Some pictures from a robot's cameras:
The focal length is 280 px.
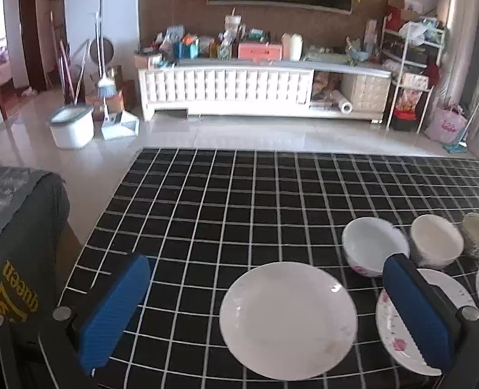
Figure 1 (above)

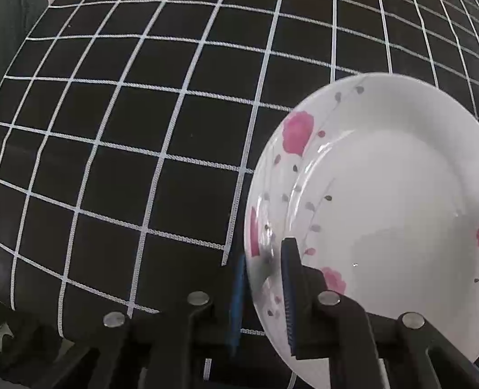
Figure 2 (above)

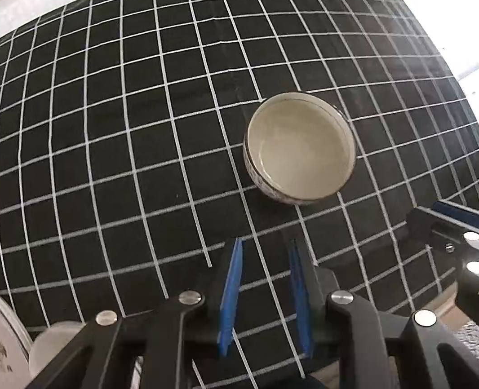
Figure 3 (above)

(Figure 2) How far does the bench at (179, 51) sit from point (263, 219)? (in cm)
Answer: ~14.5cm.
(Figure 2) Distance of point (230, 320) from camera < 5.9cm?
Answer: No.
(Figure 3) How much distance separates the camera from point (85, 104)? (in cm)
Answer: ~25.5cm.
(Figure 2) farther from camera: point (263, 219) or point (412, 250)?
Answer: Point (412, 250).
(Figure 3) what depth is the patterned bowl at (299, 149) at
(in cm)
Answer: ~21.8cm.
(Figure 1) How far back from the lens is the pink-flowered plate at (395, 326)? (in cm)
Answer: ~33.2cm.
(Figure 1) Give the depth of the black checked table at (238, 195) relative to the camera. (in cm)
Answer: ~58.3cm.
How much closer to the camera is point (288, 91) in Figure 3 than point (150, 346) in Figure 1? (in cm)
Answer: 4.9cm.
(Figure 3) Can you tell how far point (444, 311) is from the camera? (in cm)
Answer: ~24.4cm.
